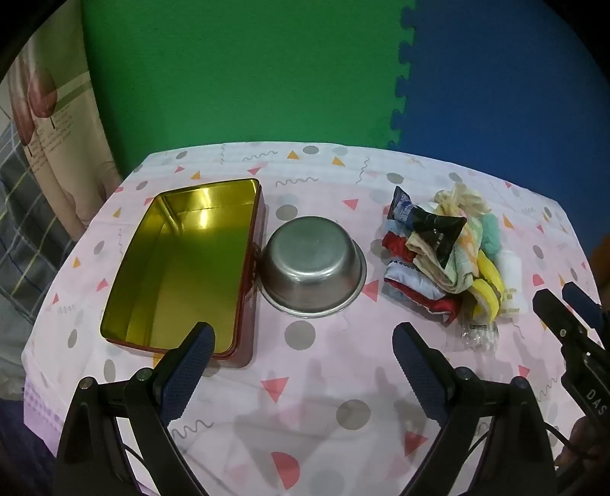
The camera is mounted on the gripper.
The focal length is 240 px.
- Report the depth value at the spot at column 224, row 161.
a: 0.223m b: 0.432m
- b
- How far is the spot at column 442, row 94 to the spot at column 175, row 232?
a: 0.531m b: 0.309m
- a
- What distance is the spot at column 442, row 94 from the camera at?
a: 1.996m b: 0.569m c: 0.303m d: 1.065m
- c
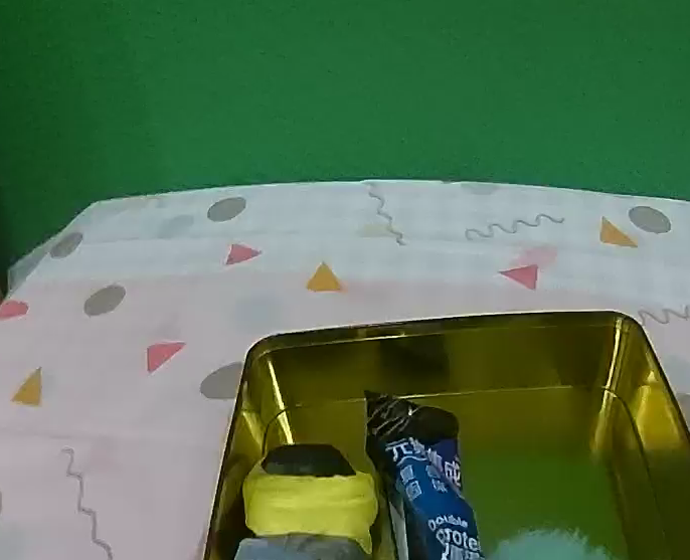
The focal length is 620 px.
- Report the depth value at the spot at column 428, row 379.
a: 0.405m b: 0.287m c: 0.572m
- b
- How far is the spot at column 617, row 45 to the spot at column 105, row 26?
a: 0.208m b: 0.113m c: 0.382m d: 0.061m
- c
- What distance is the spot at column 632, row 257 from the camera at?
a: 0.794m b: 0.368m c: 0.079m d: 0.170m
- b
